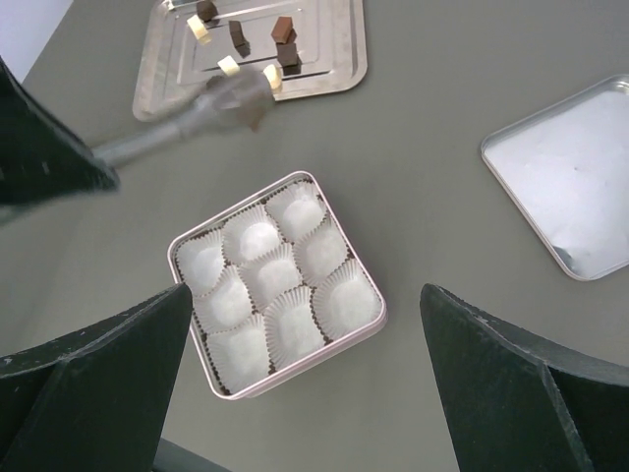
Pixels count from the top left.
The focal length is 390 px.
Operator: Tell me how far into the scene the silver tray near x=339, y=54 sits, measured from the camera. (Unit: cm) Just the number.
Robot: 53.1
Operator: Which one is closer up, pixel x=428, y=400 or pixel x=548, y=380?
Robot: pixel x=548, y=380
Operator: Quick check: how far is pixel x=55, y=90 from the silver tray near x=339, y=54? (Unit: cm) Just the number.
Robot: 48.2
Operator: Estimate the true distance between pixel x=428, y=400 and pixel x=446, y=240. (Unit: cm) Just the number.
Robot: 16.4
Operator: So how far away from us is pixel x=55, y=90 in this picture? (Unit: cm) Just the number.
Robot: 63.9
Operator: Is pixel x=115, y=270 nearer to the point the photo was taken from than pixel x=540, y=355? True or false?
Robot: false
